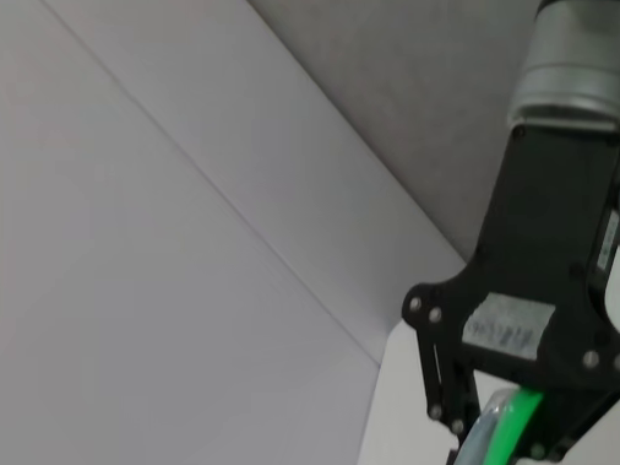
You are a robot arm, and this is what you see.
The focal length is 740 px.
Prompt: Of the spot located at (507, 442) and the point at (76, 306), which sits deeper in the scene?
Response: the point at (76, 306)

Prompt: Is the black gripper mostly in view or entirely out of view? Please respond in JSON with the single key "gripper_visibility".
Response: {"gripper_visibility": "mostly in view"}

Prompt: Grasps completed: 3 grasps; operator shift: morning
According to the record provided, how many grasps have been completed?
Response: 3 grasps

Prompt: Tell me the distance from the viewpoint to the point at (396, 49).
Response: approximately 64.0cm

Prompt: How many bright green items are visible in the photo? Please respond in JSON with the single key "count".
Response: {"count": 1}

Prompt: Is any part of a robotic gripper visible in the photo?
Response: Yes, it is.

